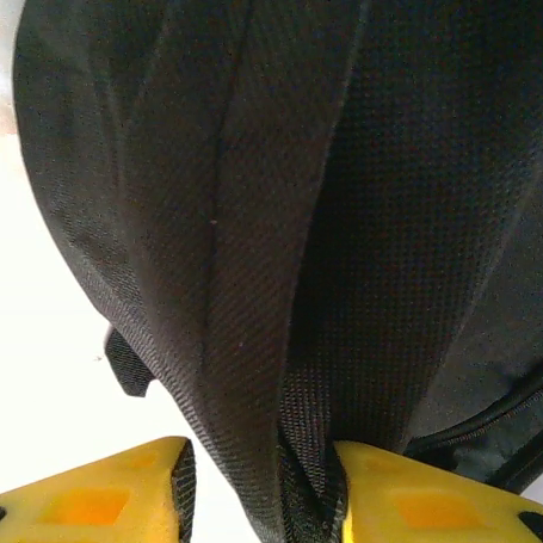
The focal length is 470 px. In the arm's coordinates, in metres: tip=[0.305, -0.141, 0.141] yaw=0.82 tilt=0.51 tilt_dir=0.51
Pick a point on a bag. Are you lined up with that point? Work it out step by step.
Bag: pixel (345, 220)
Going straight down, the gripper lands at: (261, 461)
Offset right in the picture: about 0.020 m
Offset up in the picture: about 0.046 m
Picture right, in the arm's axes = (cos(yaw), sin(yaw)) = (cos(0.82), sin(0.82)) = (0.682, 0.731)
Picture up, in the arm's axes = (-sin(yaw), cos(yaw)) = (-0.731, 0.682)
Move = offset right * picture right + offset up * picture up = 0.020 * (0.682, 0.731) + 0.046 * (-0.731, 0.682) = (-0.020, 0.046) m
New position = tip + move = (0.305, -0.141) + (-0.020, 0.046) = (0.285, -0.095) m
Length of the move = sqrt((-0.020)^2 + 0.046^2) = 0.050 m
Lined up (within 0.02 m)? 0.050 >= 0.02, so no
